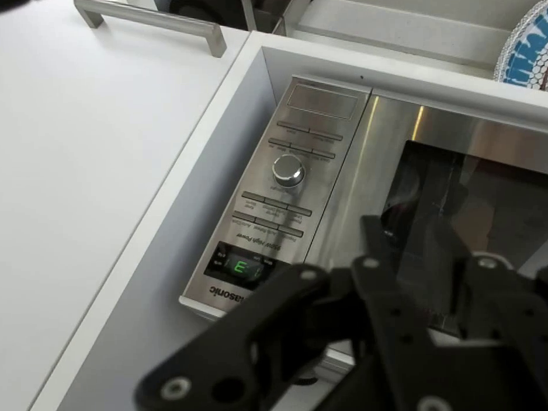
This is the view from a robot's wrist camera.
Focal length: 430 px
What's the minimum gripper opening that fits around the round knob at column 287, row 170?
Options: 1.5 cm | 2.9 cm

2.9 cm

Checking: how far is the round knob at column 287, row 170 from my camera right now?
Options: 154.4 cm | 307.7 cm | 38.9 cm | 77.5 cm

38.9 cm

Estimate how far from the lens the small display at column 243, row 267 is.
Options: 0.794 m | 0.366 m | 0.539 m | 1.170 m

0.366 m

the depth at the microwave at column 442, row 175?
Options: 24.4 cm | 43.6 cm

43.6 cm

